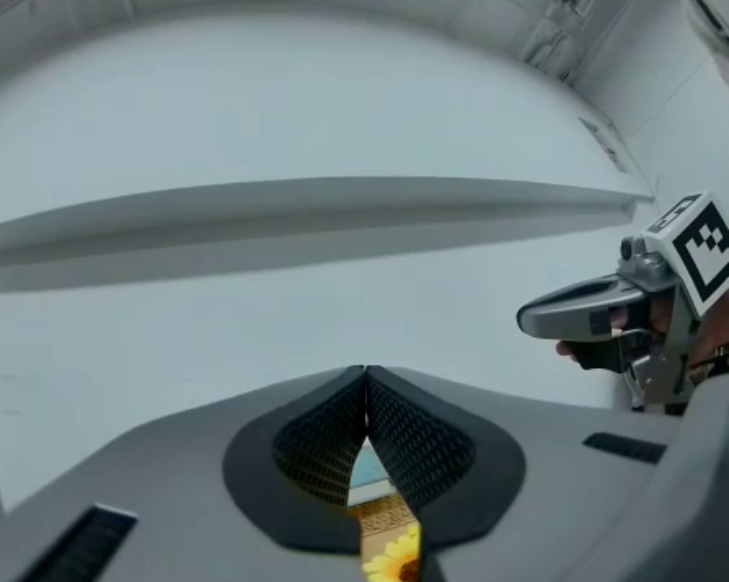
<question>which one closer to camera, the point at (509, 51) or the point at (503, 343)?</question>
<answer>the point at (503, 343)</answer>
<question>Is the distance from the camera to the point at (550, 220) smaller than the distance from the camera to the point at (331, 264)? Yes or no?</question>
<answer>no</answer>
<question>What is the distance between the camera and the point at (485, 354)?</question>
<answer>65.9 cm</answer>
<question>Determine whether the point at (573, 273) is located at a distance greater than 60 cm from the camera. Yes or no?</question>
<answer>yes</answer>
<question>What depth does the camera see the point at (579, 150) at?</question>
<answer>94.0 cm</answer>
<question>Give the 3D distance separating the point at (485, 354) and the point at (509, 51).</question>
<answer>216.4 cm</answer>
